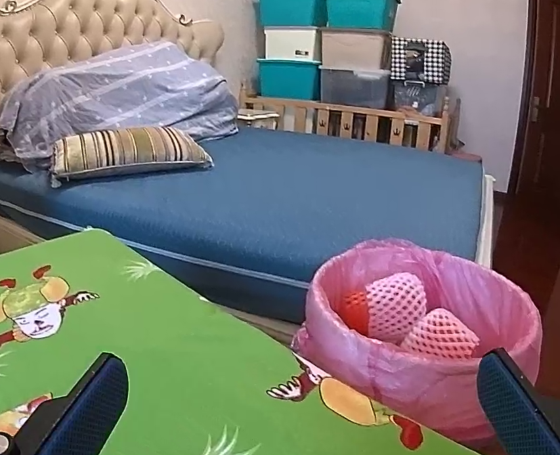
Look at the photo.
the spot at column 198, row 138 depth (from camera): 6.8 feet
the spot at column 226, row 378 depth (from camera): 1.0 feet
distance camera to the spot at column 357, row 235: 3.1 feet
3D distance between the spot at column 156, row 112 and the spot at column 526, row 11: 11.1 feet
